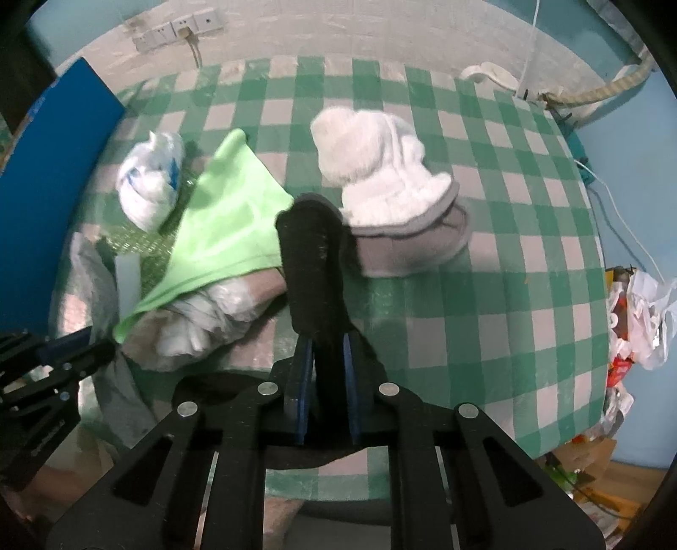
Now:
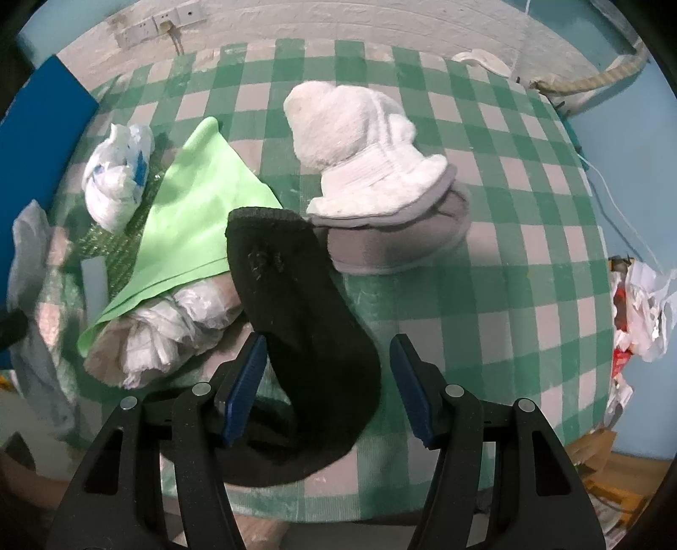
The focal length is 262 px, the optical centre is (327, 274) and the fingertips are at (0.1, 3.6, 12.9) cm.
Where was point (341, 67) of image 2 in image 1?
[358, 85]
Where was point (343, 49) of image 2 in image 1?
[360, 68]
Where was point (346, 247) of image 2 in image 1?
[362, 253]
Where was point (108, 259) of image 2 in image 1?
[141, 256]
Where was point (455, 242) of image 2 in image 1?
[456, 251]
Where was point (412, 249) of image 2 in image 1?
[419, 256]
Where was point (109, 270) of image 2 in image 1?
[142, 266]
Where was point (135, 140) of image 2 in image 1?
[168, 147]
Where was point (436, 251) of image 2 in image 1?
[440, 258]
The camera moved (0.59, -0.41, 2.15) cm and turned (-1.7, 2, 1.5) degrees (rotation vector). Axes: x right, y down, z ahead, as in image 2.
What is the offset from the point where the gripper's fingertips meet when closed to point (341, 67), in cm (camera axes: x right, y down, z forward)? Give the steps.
Same point in image 1: (358, 85)
Lens distortion: too large to triangulate
Estimated depth ~ 19.0 cm
Right of the camera ~ 1.3 cm
Down from the camera ~ -19.6 cm
Offset = (right, down, depth) - fingertips = (1.3, -19.6, 19.0) - (0.1, 3.6, 12.9) = (1.2, -23.2, 6.1) cm
Would the fingertips close on that exact spot? no
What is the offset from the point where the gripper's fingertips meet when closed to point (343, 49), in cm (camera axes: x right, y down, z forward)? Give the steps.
Same point in image 1: (360, 68)
Lens distortion: too large to triangulate
Estimated depth ~ 18.7 cm
Right of the camera ~ 1.6 cm
Down from the camera ~ -22.2 cm
Offset = (right, down, depth) - fingertips = (1.6, -22.2, 18.7) - (0.1, 3.6, 12.9) = (1.5, -25.8, 5.8) cm
Would the fingertips close on that exact spot? no
